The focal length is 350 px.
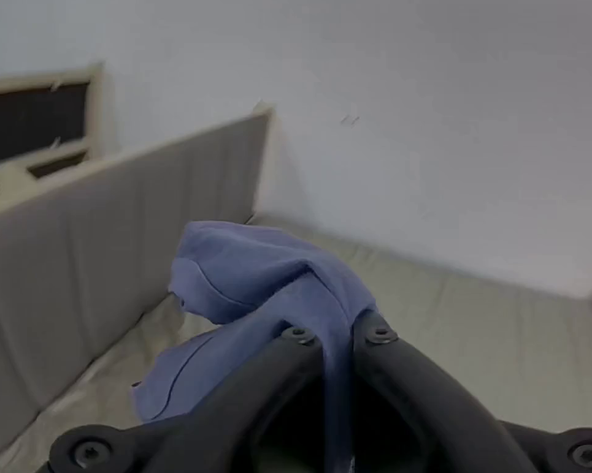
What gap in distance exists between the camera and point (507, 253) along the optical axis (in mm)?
1091

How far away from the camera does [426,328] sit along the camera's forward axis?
0.894 m

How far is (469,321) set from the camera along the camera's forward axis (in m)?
0.936

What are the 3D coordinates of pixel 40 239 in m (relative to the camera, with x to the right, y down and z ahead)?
(-0.365, 0.024, 0.421)

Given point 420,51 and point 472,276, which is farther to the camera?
point 472,276

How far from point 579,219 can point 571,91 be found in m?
0.457

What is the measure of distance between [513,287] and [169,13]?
5.601 feet

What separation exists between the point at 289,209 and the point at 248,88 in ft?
1.530

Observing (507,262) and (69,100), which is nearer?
(507,262)

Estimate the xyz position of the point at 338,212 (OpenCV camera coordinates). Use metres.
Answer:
(0.150, -0.085, 1.234)

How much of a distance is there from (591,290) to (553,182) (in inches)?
20.48

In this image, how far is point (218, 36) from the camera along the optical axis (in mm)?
1106

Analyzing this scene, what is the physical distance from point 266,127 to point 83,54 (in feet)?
3.620

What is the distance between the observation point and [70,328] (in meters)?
0.524

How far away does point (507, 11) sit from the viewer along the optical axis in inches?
29.89

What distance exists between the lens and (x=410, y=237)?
1.183m

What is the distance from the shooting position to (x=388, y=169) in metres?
1.110

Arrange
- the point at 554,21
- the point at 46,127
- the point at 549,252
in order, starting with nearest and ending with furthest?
the point at 554,21 → the point at 549,252 → the point at 46,127

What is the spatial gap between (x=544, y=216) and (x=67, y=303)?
4.349 feet

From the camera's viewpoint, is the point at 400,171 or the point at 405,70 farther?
the point at 400,171

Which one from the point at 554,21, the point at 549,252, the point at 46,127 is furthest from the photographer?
the point at 46,127

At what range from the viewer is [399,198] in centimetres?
113.9

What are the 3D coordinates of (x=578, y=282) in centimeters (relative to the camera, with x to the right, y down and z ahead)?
(106.1, 24.0, 104.4)
